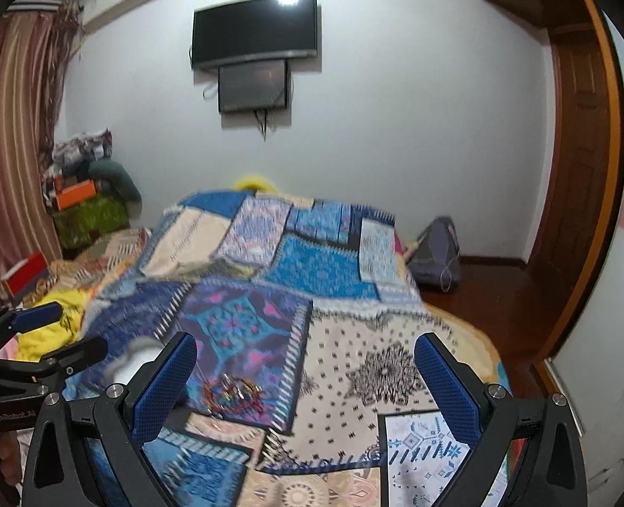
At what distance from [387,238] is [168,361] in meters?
0.777

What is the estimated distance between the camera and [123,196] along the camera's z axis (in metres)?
1.454

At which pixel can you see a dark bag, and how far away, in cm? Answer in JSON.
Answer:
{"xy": [436, 254], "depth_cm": 138.1}

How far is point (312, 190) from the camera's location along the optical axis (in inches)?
60.80

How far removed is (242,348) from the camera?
12.70 inches

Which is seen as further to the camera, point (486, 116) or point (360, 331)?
point (486, 116)

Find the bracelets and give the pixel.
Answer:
(236,393)

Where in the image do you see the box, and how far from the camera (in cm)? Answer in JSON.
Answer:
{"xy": [132, 362], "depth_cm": 25.1}

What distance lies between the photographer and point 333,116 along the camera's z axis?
4.371ft

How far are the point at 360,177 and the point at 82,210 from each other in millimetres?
1752

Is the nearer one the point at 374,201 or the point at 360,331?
the point at 360,331

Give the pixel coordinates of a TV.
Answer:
(255,31)

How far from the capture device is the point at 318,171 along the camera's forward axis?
4.883ft

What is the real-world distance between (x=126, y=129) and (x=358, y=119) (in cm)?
156.0

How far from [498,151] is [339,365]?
1792mm

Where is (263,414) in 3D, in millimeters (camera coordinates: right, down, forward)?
(-54, 180, 249)

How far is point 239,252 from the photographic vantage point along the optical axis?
68.7cm

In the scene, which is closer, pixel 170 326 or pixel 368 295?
pixel 170 326

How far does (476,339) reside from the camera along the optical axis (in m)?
0.346

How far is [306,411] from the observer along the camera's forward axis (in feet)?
0.856

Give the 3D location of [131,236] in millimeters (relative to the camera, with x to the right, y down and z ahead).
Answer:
(-840, -88, 1007)
